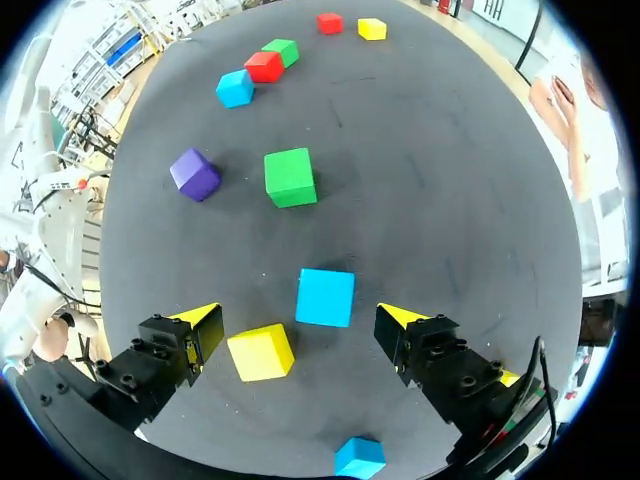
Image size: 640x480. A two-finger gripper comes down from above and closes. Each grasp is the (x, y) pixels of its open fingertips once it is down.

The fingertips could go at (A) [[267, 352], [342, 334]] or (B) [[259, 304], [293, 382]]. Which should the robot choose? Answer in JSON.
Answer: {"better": "B", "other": "finger_hits_object"}

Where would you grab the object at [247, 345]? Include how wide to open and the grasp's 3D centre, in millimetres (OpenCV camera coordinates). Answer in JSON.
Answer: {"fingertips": [[250, 311], [281, 380]], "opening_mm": 56, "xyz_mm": [-28, 80, 129]}

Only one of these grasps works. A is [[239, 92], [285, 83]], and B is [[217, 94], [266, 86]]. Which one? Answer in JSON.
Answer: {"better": "B", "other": "finger_hits_object"}

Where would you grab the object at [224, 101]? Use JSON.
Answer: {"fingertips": [[211, 102], [267, 86]]}

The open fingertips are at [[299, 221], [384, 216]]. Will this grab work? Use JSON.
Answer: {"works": false, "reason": "misses"}

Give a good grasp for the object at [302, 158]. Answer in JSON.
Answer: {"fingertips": [[260, 191], [329, 177]]}

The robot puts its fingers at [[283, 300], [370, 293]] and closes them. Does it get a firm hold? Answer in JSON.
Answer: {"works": true}

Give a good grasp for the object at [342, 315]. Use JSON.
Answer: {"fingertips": [[287, 293], [366, 296]]}

